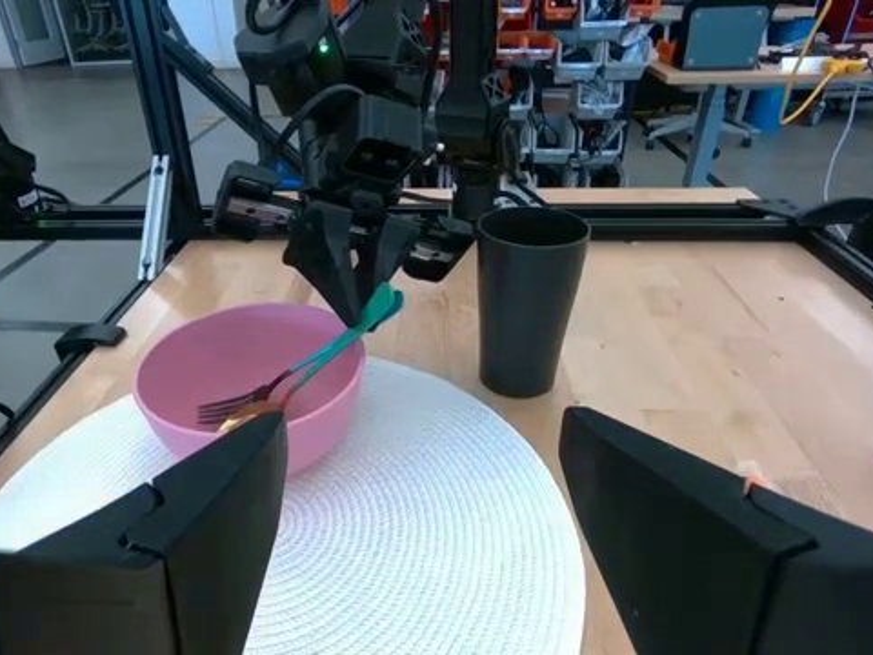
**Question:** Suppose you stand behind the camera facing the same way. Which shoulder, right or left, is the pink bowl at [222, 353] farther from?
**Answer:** right

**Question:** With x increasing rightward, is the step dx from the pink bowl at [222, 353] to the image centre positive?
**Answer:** yes

